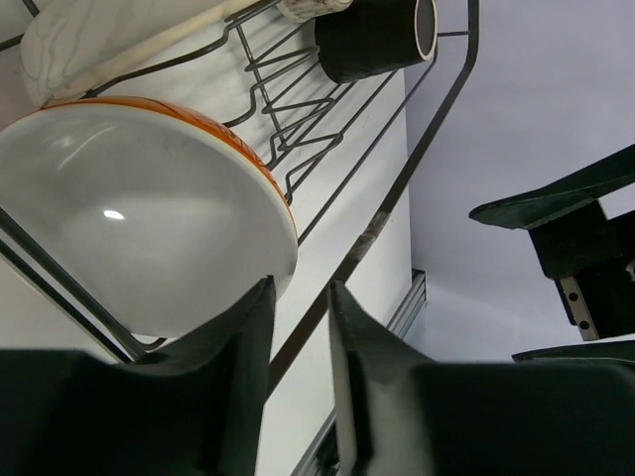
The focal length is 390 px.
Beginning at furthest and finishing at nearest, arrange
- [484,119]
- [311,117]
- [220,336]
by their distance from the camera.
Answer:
[484,119]
[311,117]
[220,336]

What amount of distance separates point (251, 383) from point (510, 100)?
0.542 metres

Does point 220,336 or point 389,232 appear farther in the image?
point 389,232

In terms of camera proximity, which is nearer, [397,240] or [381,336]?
[381,336]

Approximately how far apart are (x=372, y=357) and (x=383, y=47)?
27.4cm

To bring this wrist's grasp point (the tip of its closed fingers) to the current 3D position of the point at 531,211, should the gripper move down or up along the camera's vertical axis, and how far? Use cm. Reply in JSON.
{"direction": "up", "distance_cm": 3.7}

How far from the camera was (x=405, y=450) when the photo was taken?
36mm

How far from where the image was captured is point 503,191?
57.7 cm

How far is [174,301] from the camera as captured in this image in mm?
182

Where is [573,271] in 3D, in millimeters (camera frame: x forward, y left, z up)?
(270, -181, -22)

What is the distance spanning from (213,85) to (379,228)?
0.481 ft

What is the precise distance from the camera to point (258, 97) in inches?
11.77

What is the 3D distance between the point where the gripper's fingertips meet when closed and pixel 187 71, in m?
0.172

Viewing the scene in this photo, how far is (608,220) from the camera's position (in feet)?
0.845

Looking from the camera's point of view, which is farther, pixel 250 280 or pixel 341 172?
pixel 341 172

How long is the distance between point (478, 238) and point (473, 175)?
114 mm

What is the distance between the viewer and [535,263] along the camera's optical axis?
610mm

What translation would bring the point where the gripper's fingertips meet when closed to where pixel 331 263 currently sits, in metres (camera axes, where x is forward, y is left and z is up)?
(0.291, -0.024, -0.008)

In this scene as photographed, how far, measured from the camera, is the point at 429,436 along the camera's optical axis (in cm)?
3.0

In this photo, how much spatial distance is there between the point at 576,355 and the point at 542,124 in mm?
399

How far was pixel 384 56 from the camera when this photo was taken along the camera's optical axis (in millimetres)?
294

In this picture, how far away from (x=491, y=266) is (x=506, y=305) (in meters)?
0.086

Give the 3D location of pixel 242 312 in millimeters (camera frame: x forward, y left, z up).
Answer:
(106, 20, -20)

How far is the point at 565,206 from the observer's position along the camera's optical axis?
0.256 metres

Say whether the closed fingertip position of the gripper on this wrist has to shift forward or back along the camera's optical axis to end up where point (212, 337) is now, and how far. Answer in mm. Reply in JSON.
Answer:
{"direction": "back", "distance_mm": 61}

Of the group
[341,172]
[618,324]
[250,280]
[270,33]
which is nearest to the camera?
[250,280]

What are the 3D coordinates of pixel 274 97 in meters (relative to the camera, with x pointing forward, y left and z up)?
(0.313, 0.034, 0.115)
